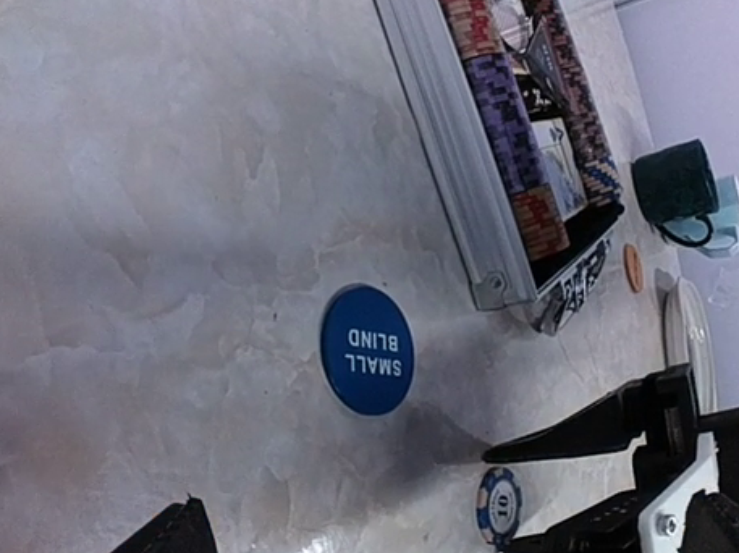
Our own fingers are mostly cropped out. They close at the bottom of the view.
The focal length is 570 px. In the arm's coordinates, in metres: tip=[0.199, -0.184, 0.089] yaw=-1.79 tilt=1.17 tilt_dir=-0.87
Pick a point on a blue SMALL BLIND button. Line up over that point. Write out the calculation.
Blue SMALL BLIND button: at (366, 348)
Where the gripper would land: (195, 503)
Gap right in the picture ≈ 0.067 m
Gap up in the picture ≈ 0.057 m
Picture right, in the arm's axes = (cos(yaw), sin(yaw)) = (cos(-1.79), sin(-1.79)) = (-0.217, -0.976)
Picture up, in the arm's axes = (-sin(yaw), cos(yaw)) = (0.976, -0.217)
Move = gap right · picture right + gap up · picture up = 0.067 · (-0.217, -0.976) + 0.057 · (0.976, -0.217) = (0.041, -0.078) m
New position = tip + move = (0.199, -0.184) + (0.041, -0.078) = (0.240, -0.262) m
Distance to move = √(0.041² + (-0.078)²) = 0.088 m
Lined up already (within 0.02 m)? 0.088 ≥ 0.02, so no
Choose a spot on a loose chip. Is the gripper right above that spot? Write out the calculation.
Loose chip: at (500, 505)
Where the gripper would land: (195, 503)
Gap right in the picture ≈ 0.169 m
Gap up in the picture ≈ -0.008 m
Picture right, in the arm's axes = (cos(yaw), sin(yaw)) = (cos(-1.79), sin(-1.79)) = (-0.217, -0.976)
Picture up, in the arm's axes = (-sin(yaw), cos(yaw)) = (0.976, -0.217)
Move = gap right · picture right + gap up · picture up = 0.169 · (-0.217, -0.976) + (-0.008) · (0.976, -0.217) = (-0.044, -0.163) m
New position = tip + move = (0.199, -0.184) + (-0.044, -0.163) = (0.155, -0.347) m
Distance to move = √((-0.044)² + (-0.163)²) = 0.169 m
Lined up (within 0.02 m)? 0.169 ≥ 0.02, so no
